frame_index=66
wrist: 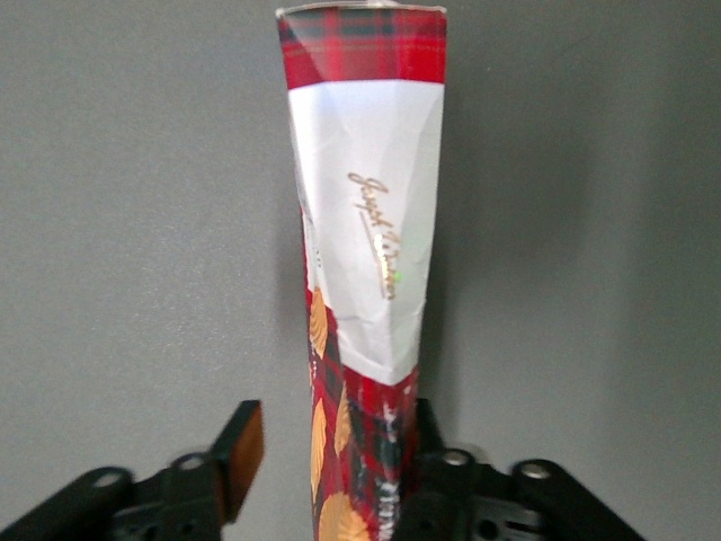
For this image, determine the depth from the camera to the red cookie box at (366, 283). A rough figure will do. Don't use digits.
eleven centimetres
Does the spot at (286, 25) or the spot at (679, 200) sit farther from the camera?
the spot at (679, 200)
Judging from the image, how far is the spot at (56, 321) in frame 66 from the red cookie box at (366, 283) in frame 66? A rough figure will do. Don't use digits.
eighteen centimetres
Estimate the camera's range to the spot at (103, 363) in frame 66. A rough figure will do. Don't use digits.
twenty-two centimetres
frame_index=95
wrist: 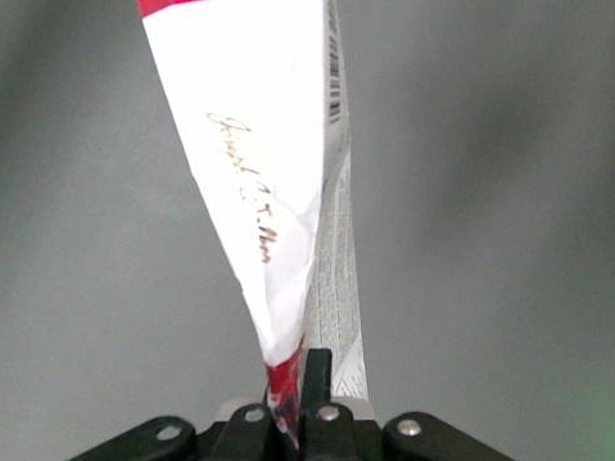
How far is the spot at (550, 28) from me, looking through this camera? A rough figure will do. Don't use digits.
fifty centimetres
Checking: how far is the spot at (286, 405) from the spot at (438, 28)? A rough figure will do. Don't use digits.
forty-eight centimetres
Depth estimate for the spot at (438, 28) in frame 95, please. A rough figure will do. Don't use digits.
fifty-one centimetres
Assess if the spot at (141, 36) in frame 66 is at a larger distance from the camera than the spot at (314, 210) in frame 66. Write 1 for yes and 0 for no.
1
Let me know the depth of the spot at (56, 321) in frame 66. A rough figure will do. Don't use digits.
twenty-one centimetres
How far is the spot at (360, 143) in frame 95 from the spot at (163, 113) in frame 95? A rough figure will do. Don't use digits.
twenty-one centimetres
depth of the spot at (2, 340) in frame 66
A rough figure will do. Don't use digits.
twenty-one centimetres
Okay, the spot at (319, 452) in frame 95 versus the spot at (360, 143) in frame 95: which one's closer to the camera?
the spot at (319, 452) in frame 95
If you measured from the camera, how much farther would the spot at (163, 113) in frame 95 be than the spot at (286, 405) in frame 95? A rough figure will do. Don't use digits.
forty-one centimetres
